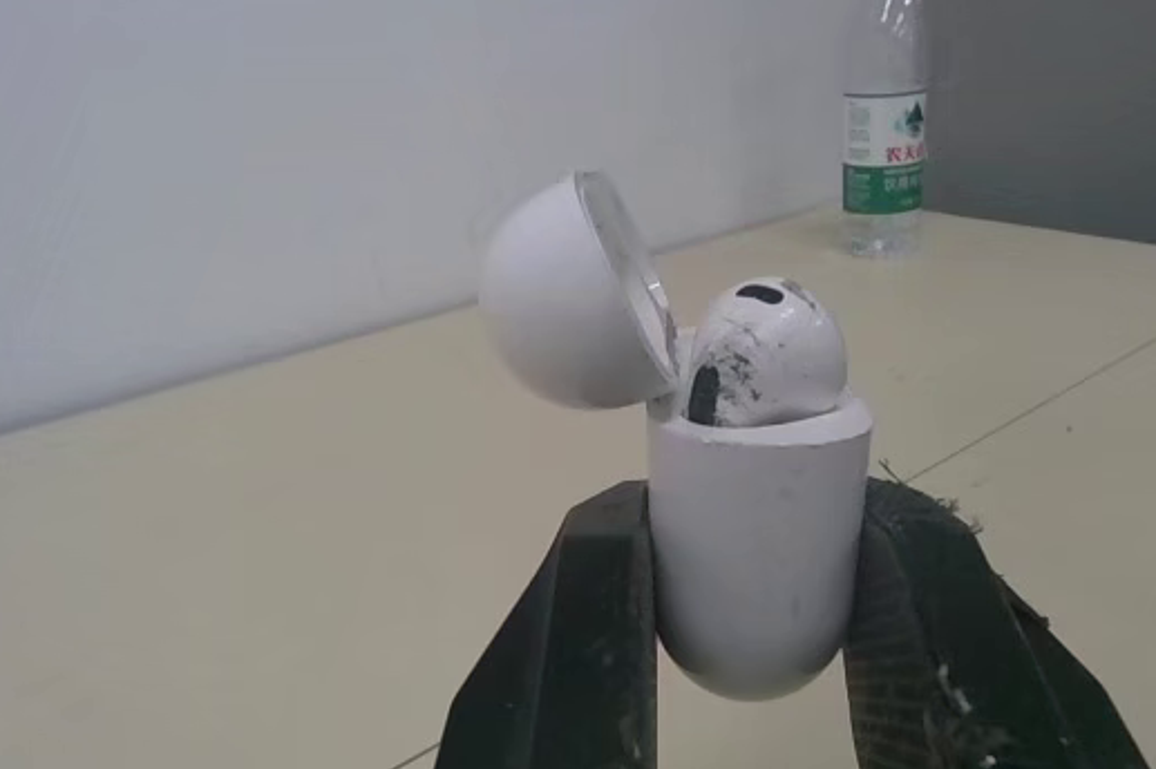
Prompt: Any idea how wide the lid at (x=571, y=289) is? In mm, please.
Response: 15 mm

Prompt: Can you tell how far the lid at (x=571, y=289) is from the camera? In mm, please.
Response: 69 mm

